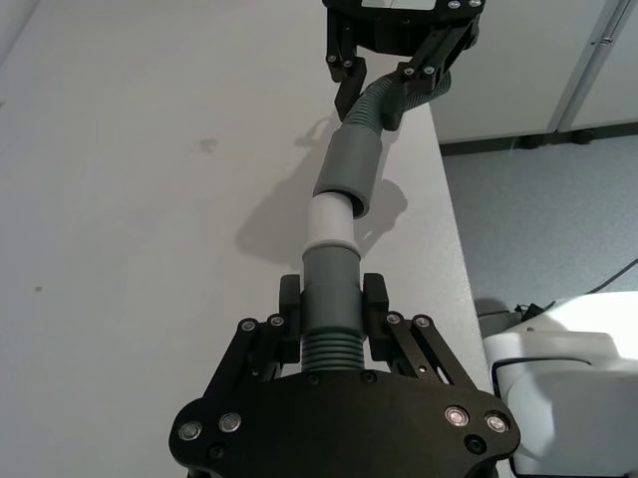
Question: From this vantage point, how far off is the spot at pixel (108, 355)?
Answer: 24.6 centimeters

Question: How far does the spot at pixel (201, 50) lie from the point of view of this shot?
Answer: 50.0 centimeters

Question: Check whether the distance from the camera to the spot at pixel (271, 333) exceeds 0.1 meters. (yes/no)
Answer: yes

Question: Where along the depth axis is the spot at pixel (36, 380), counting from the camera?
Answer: 23.5 centimeters

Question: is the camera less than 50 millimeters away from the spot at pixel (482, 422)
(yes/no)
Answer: no

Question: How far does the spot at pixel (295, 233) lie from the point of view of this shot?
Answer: 30.9 centimeters

